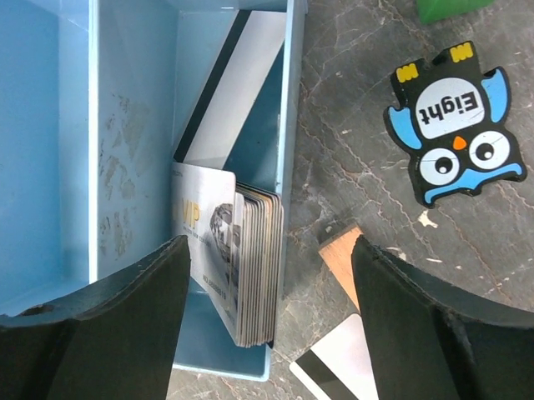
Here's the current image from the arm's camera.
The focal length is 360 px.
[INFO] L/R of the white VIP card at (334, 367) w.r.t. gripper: right
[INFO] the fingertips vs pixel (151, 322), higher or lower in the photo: higher
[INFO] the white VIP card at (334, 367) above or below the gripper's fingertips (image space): below
